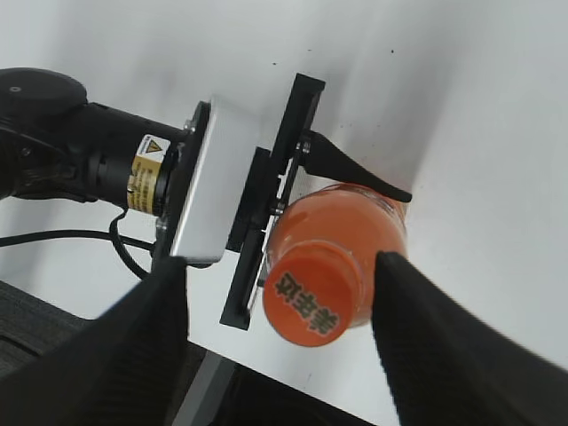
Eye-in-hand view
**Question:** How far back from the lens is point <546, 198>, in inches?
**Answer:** 12.8 in

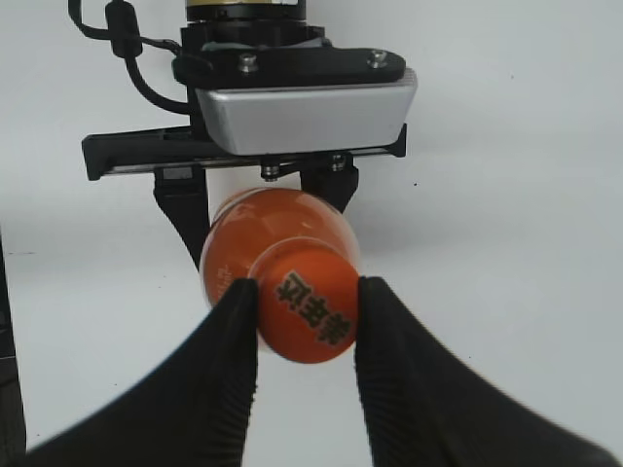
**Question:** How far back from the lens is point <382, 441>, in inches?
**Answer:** 3.6 in

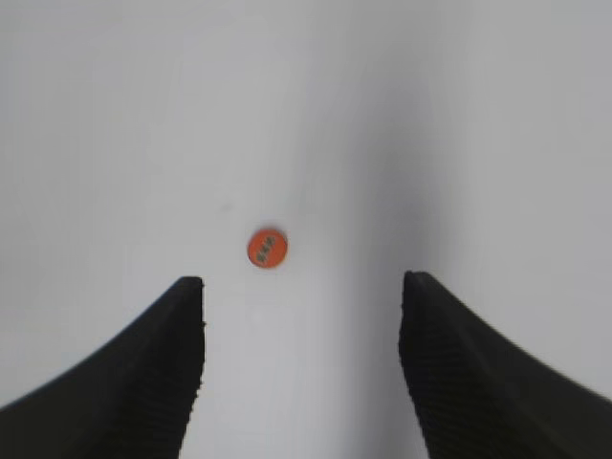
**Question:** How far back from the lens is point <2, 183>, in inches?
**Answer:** 13.9 in

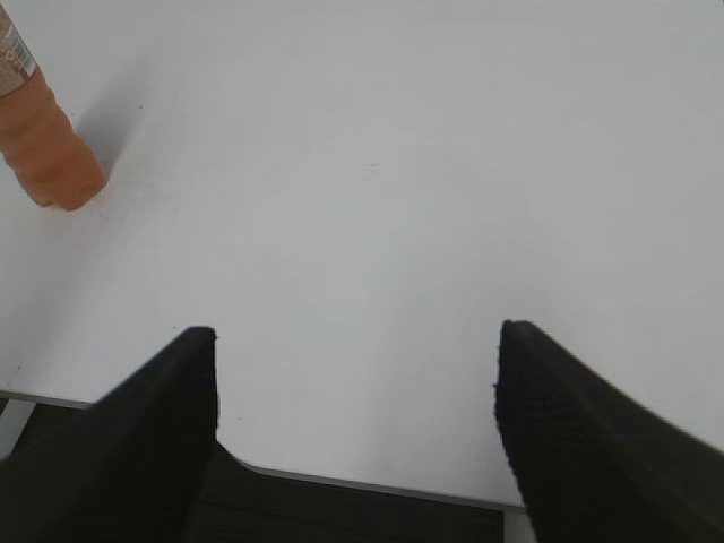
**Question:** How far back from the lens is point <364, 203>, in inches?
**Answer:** 17.6 in

